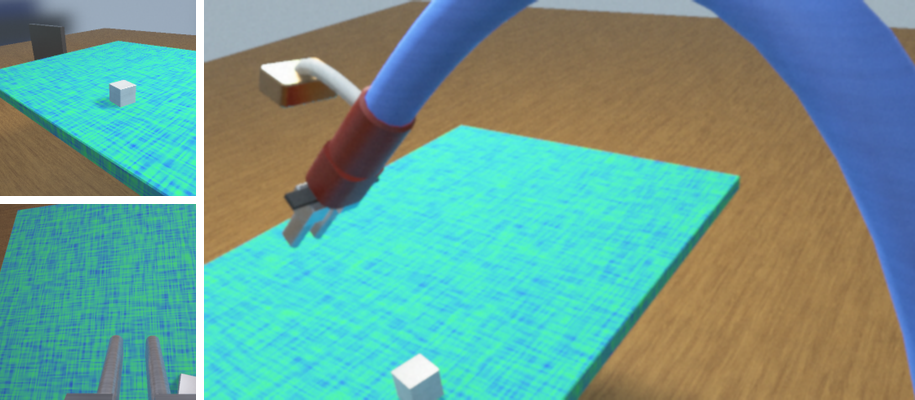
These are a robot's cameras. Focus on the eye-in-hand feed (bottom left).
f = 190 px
Pixel x=7, y=352 is how far from the block at x=191, y=385?
Answer:
Roughly 41.7 cm
how far is pixel x=20, y=239 from pixel x=2, y=283 in real life
Answer:
Roughly 15.1 cm
The block at x=191, y=385 is how far from the camera?
Answer:
Roughly 28.4 cm
Quick one: how much further out is pixel x=2, y=283 than pixel x=7, y=352?
Answer:
Roughly 9.5 cm
If I'm looking through this camera, how far away is pixel x=7, y=343?
Answer:
Roughly 49.7 cm
How far off is pixel x=20, y=239 from whoever took this picture?
Answer:
Roughly 63.4 cm
